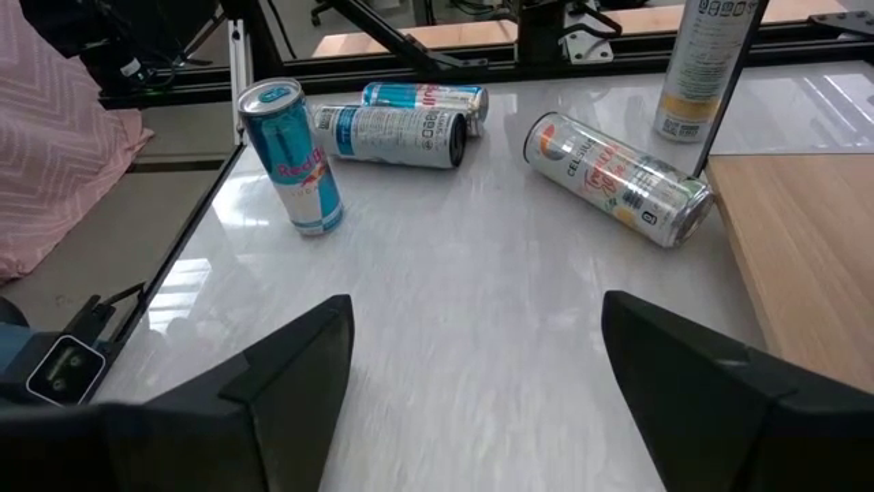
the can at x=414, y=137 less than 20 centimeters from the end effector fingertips no
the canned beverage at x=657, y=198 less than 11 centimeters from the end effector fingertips no
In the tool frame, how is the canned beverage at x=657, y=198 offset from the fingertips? right by 15.7 centimeters; down by 3.0 centimeters; forward by 22.7 centimeters
